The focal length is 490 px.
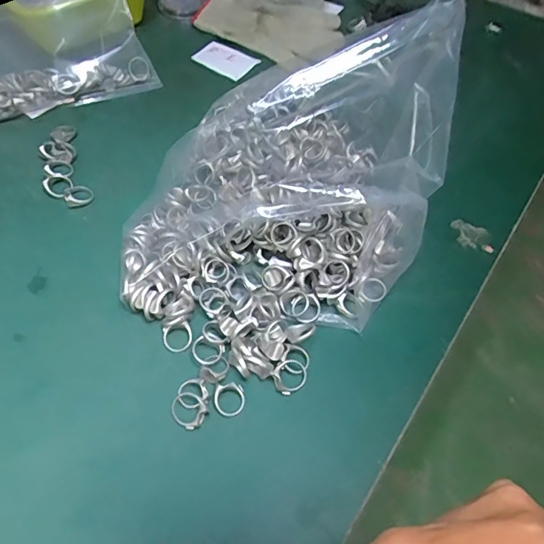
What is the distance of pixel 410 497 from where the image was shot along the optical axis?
103.1 centimetres

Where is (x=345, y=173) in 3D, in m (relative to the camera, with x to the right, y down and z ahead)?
(0.070, -0.094, 0.472)

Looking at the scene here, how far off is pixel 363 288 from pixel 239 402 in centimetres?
14.9

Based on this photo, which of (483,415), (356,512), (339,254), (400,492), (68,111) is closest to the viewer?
(356,512)

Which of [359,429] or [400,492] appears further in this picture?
[400,492]

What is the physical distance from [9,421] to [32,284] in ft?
0.403

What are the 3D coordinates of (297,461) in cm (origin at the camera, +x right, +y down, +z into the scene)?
(1.8, 13.8, 35.2)

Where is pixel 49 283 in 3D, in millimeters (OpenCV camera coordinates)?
(-198, 10, 425)

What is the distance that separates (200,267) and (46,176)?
7.96 inches

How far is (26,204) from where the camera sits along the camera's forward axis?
47.3 cm

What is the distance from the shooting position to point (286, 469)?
349 millimetres

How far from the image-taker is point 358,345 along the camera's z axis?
16.17 inches

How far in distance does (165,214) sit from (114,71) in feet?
0.787

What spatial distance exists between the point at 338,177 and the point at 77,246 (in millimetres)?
256

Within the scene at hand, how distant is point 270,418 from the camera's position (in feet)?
1.201

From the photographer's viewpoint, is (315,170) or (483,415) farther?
(483,415)

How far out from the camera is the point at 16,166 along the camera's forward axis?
1.642 ft

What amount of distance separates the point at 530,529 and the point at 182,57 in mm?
627

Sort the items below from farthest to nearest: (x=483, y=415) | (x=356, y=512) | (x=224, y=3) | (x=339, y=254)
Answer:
(x=483, y=415) > (x=224, y=3) > (x=339, y=254) > (x=356, y=512)

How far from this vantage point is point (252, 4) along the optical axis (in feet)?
2.391

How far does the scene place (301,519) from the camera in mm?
331

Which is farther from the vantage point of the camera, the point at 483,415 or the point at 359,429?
the point at 483,415

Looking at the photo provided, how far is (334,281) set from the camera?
1.438ft
